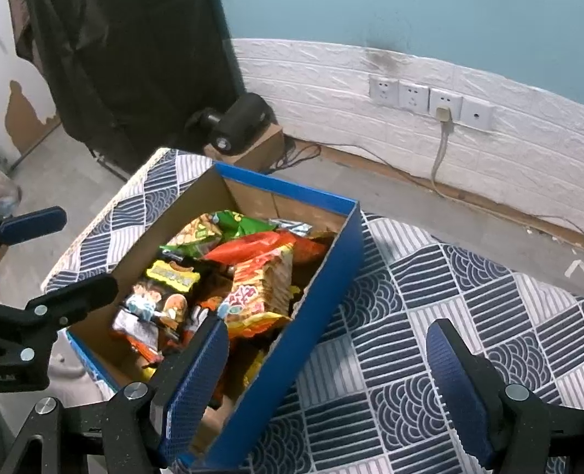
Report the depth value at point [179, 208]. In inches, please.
roughly 17.2 inches

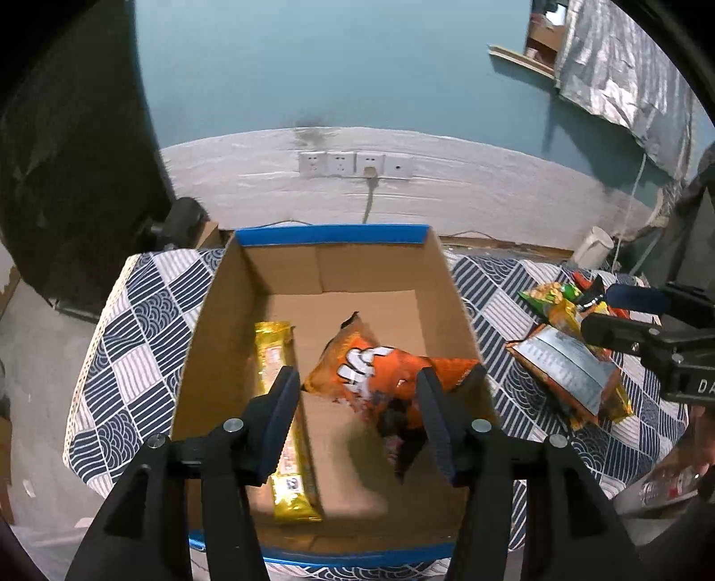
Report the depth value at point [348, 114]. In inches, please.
roughly 24.9 inches

